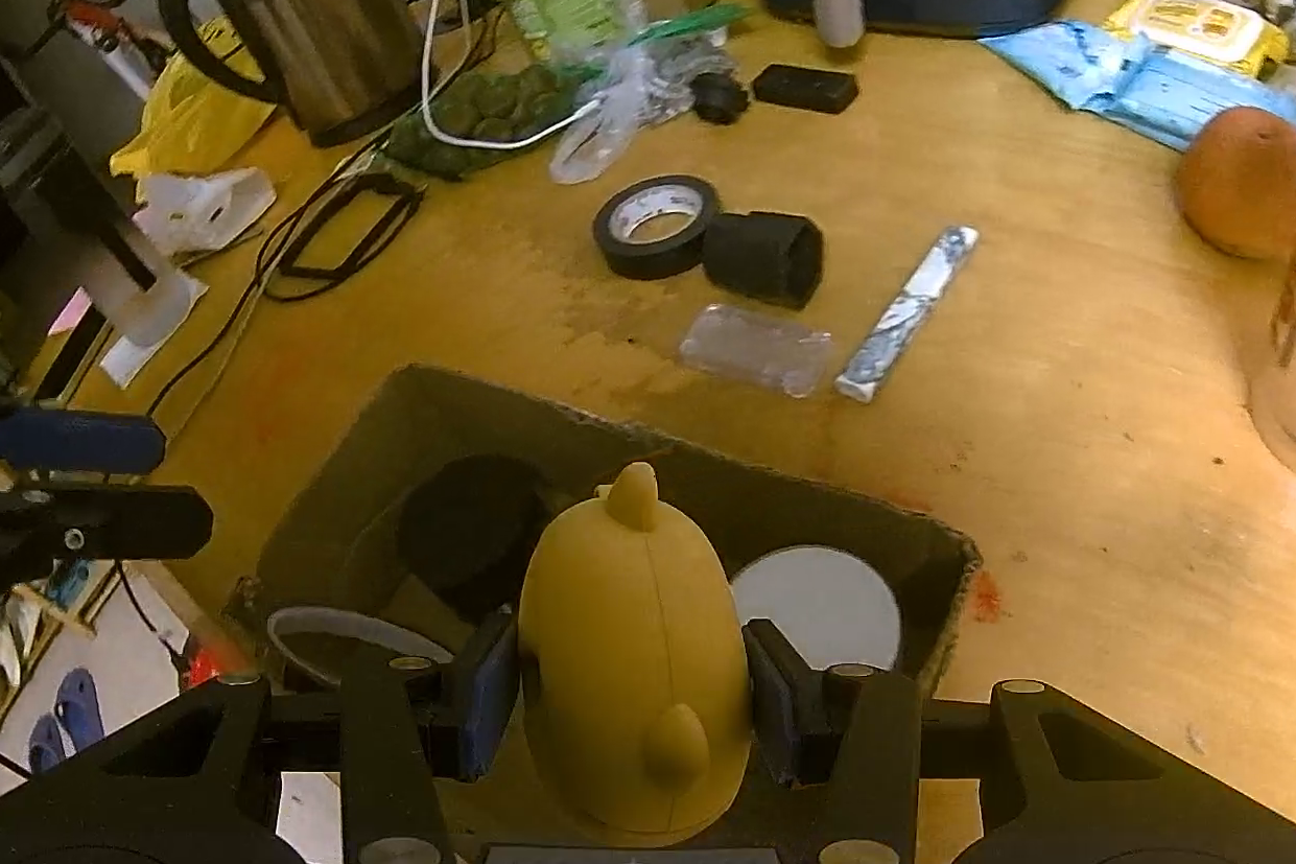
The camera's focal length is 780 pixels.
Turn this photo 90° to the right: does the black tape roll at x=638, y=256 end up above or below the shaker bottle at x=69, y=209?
Below.

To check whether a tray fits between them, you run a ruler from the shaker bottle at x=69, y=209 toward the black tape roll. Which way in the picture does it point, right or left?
Right.

